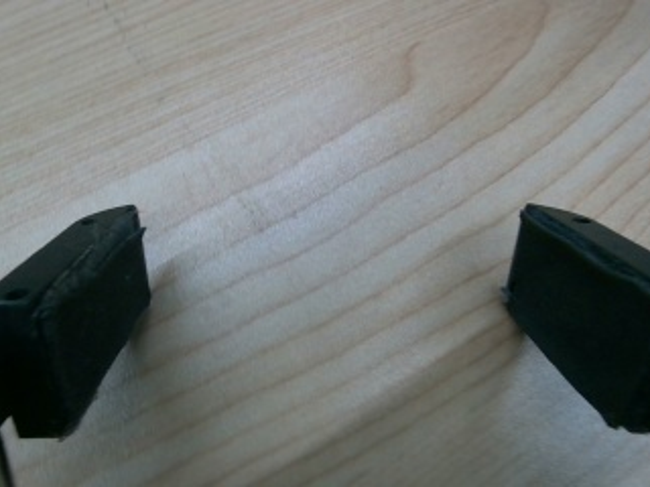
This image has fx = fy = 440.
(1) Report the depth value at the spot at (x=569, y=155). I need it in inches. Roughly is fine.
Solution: 5 in
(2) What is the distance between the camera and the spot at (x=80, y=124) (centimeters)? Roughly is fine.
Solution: 11 cm
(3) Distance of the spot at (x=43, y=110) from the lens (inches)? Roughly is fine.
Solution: 5 in
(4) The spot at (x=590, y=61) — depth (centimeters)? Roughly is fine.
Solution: 13 cm
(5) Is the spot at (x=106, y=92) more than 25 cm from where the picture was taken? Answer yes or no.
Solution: No
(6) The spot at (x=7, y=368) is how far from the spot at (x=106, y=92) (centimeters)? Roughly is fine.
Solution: 9 cm
